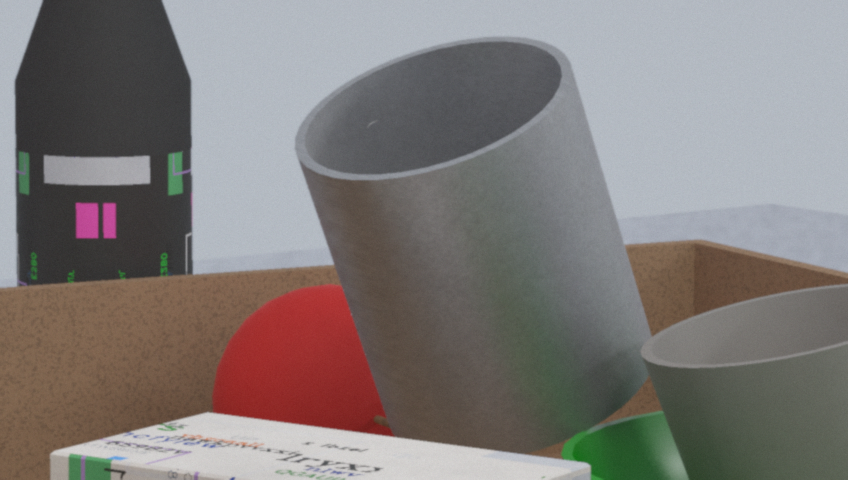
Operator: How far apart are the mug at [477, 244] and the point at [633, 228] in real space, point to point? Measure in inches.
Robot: 236.5 inches.
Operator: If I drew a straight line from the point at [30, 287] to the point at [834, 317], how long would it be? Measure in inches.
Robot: 11.0 inches.
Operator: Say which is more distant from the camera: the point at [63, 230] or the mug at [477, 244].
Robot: The point at [63, 230].
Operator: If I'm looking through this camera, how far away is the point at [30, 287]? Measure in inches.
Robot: 43.5 inches.
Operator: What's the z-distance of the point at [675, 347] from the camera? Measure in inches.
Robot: 38.1 inches.
